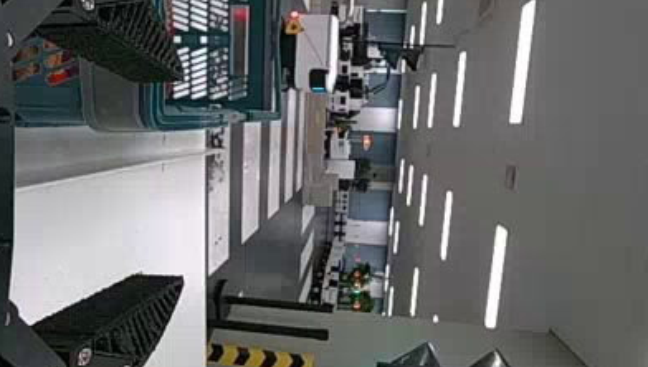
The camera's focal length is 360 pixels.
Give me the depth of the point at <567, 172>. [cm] About 291.8 cm.
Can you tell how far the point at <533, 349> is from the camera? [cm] About 272.4 cm.
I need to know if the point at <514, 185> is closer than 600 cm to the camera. Yes.
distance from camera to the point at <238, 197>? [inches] About 122.9 in.
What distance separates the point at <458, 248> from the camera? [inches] About 224.4 in.
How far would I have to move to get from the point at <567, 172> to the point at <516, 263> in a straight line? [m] About 1.210 m.
